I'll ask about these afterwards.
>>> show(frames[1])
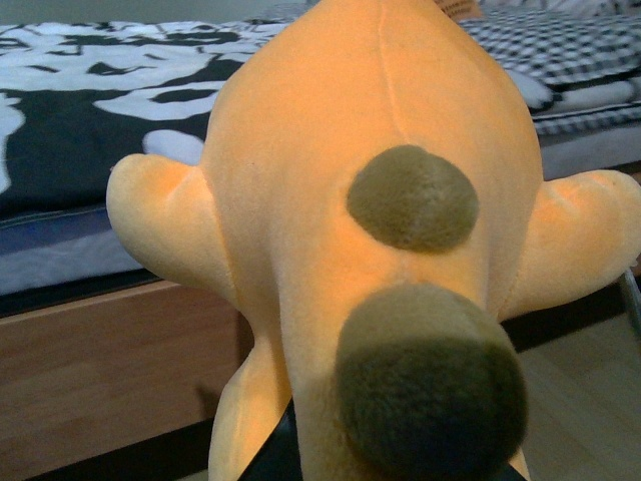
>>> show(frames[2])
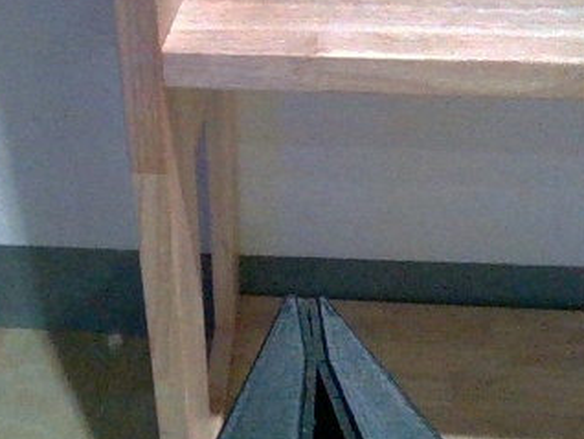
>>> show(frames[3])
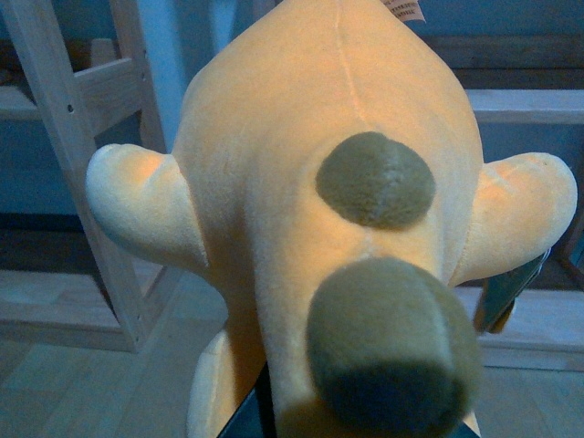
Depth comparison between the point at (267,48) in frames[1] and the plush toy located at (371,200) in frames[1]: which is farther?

the point at (267,48) in frames[1]

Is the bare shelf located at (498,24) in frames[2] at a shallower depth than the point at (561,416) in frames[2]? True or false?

true

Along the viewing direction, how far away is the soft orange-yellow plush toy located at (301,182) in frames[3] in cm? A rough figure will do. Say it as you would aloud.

seven centimetres

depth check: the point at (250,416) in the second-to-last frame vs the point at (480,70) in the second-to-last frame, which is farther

the point at (480,70) in the second-to-last frame

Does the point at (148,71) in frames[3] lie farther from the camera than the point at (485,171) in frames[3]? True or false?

true

